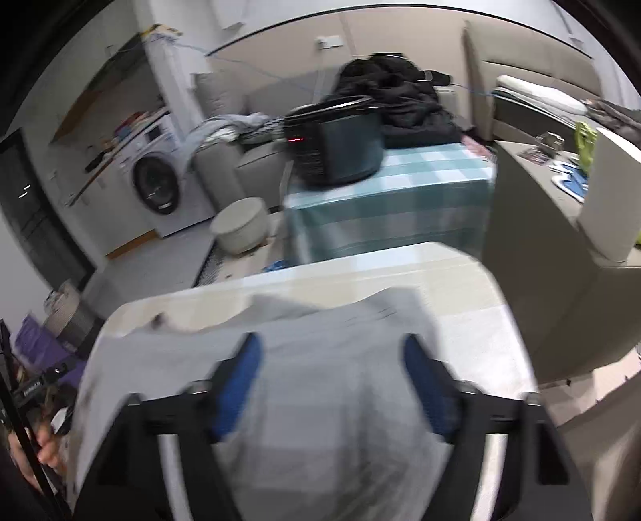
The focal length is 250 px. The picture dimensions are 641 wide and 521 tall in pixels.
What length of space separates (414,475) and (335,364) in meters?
0.136

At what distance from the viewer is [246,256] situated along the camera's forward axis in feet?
4.191

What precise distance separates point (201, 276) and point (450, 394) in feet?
4.977

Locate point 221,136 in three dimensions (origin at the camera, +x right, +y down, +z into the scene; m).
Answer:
(-0.642, -0.826, 1.167)

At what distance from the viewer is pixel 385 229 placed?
705 millimetres

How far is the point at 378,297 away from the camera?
281mm

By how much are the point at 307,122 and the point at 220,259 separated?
1029mm

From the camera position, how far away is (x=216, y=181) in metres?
1.333

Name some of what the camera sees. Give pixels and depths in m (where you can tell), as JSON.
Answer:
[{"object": "beige cabinet", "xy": [561, 249]}, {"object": "teal checked side table", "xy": [393, 188], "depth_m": 0.634}, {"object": "black cooker", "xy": [336, 144], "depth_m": 0.612}]

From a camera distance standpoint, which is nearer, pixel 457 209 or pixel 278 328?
pixel 278 328

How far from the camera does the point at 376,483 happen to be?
0.479ft

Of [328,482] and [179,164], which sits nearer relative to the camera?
[328,482]

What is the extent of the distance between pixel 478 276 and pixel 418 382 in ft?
0.747

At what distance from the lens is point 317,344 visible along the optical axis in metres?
0.258

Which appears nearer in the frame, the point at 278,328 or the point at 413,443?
the point at 413,443

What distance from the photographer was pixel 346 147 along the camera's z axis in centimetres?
62.4

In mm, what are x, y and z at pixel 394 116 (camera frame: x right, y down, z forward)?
(257, -639, 801)

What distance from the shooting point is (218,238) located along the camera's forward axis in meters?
1.195
